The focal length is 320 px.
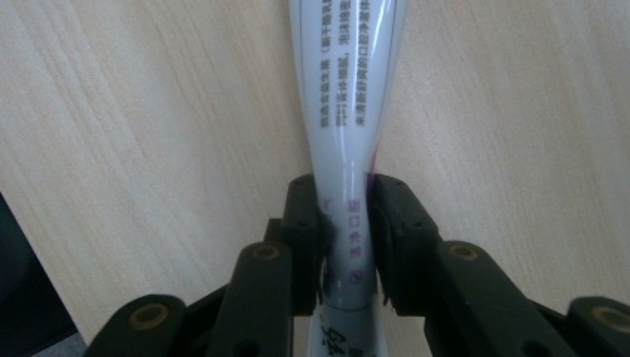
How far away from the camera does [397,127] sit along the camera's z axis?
124 mm

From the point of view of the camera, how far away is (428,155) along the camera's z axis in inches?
4.85

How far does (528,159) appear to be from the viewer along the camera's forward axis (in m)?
0.122

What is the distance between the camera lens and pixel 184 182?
0.124 m

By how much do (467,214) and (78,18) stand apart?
16.3 centimetres

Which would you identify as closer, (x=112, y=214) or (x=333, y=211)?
(x=333, y=211)

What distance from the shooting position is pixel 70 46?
11.8 cm

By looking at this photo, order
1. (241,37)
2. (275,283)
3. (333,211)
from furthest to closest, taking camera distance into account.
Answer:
(241,37) → (333,211) → (275,283)

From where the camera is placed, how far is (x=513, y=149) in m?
0.122

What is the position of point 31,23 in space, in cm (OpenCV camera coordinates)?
(-10.3, -5.7, 11.7)

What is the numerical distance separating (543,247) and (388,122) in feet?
0.266

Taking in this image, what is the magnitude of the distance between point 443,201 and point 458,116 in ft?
0.107

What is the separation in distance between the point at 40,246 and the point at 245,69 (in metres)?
0.108

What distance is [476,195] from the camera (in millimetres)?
125

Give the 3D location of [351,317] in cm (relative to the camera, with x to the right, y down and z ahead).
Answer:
(1.0, 3.6, 8.4)

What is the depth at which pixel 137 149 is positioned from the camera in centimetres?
12.3

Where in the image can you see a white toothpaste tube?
(345, 112)

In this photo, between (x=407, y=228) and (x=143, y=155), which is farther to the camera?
(x=143, y=155)
